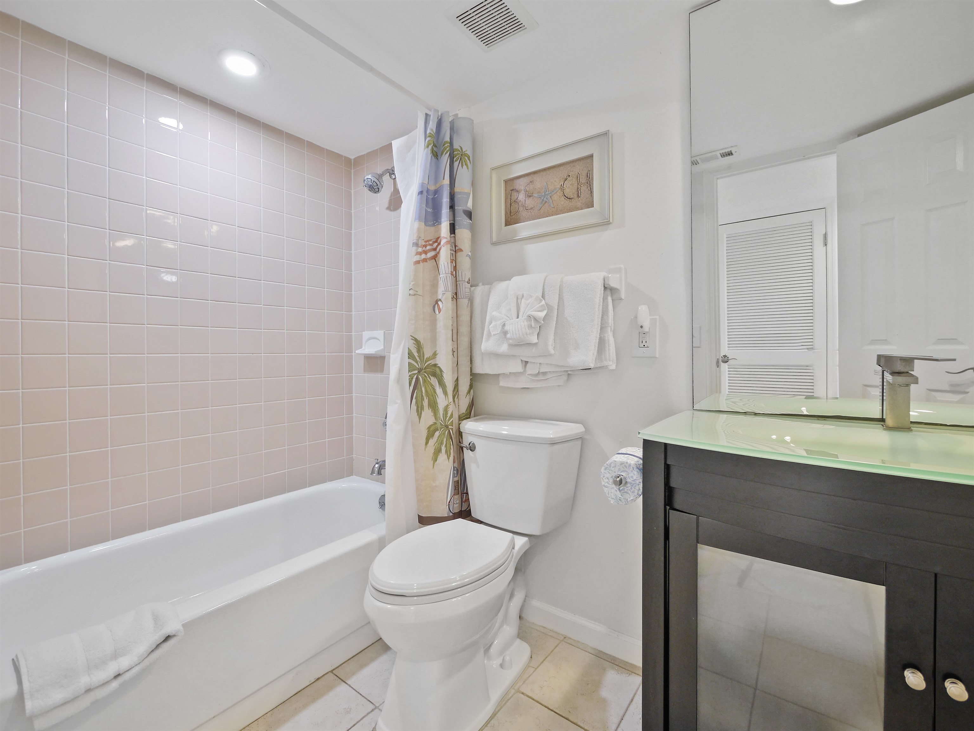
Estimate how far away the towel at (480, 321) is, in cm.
153.7
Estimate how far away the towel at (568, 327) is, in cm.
135.9
